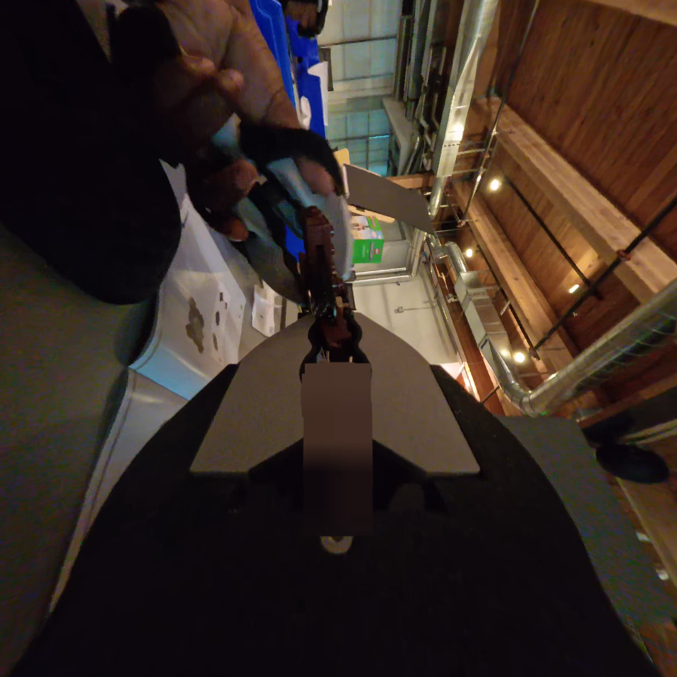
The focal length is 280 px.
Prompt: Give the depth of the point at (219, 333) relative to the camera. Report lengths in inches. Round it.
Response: 13 inches or so.

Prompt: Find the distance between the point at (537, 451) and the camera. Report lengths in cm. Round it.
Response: Around 49 centimeters.

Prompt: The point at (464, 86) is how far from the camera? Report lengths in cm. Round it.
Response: Roughly 380 centimeters from the viewpoint.

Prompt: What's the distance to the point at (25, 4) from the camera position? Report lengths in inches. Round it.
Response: I'd say 5 inches.

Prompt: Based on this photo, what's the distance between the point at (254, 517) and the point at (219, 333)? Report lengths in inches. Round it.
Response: They're about 13 inches apart.

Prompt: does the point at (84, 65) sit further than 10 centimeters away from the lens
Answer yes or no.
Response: Yes.

